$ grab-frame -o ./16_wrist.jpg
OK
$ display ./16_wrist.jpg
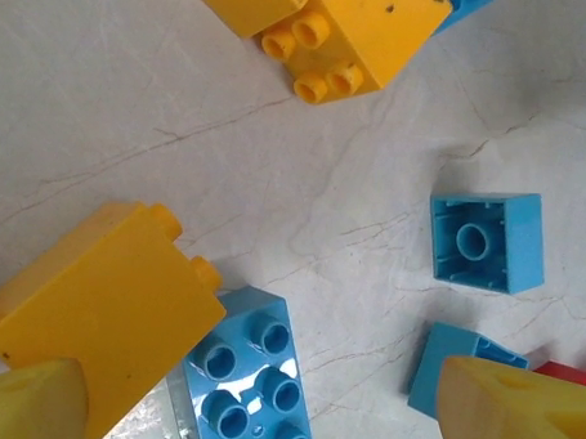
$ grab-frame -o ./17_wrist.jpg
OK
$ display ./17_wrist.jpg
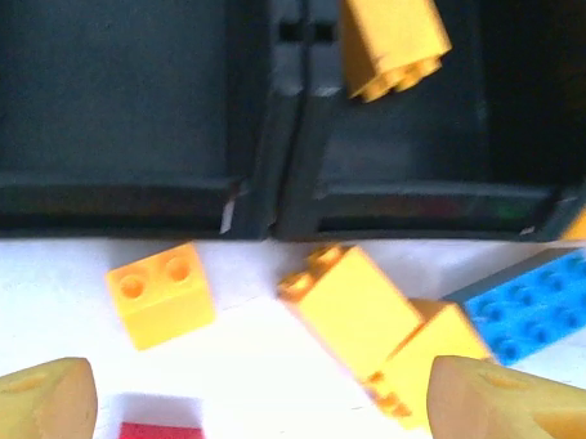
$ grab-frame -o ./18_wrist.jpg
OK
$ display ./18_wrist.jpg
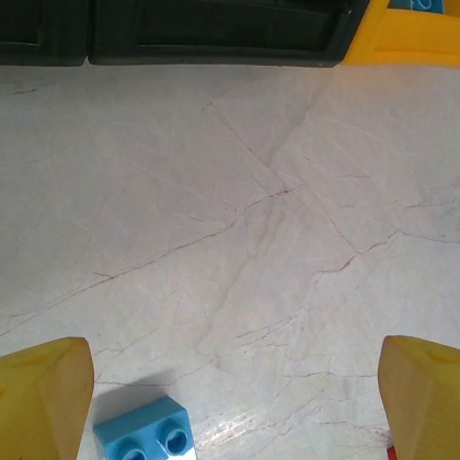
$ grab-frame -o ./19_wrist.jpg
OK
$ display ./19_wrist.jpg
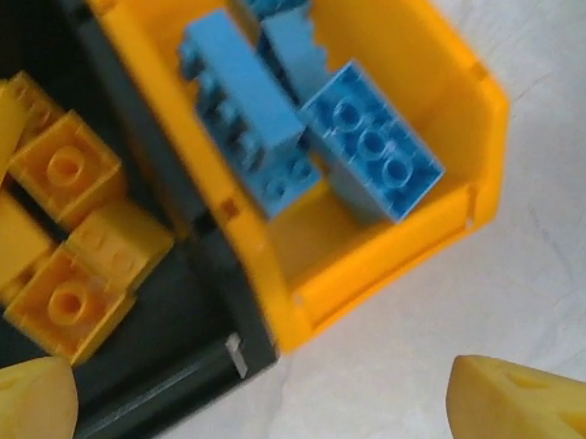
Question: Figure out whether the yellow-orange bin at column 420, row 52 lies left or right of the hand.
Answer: right

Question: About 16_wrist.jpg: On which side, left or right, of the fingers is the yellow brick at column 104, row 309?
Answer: left

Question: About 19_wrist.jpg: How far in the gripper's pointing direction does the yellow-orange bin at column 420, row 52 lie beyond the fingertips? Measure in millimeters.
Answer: 150

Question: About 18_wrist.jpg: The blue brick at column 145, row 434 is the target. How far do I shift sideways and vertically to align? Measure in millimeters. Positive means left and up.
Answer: [31, -70]

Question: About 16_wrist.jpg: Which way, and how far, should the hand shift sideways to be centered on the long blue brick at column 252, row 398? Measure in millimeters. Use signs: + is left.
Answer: 2

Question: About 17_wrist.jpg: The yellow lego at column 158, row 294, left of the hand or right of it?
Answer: left

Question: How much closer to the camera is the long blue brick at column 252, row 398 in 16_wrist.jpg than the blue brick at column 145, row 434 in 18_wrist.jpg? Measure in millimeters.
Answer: 21

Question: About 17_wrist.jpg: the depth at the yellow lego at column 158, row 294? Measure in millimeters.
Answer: 173

